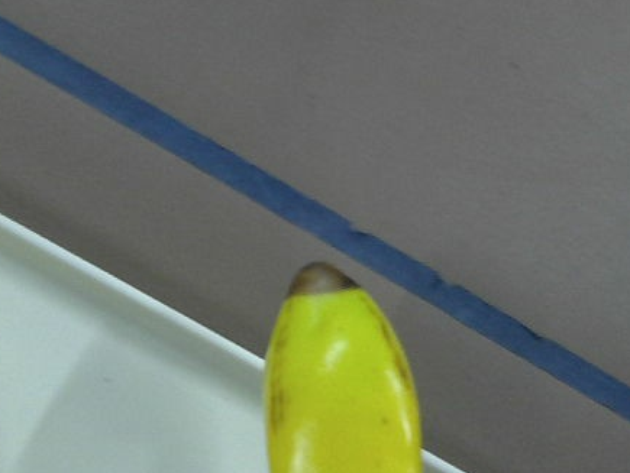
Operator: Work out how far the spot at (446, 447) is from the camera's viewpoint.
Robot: about 7.8in
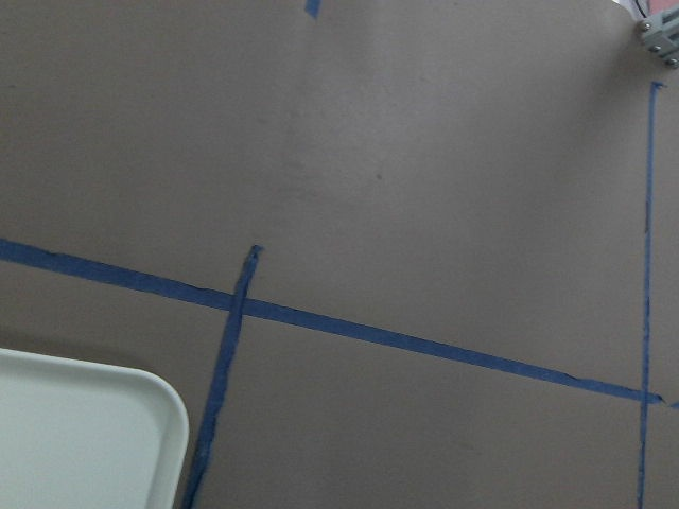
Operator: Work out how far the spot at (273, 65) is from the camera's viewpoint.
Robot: about 12.7in
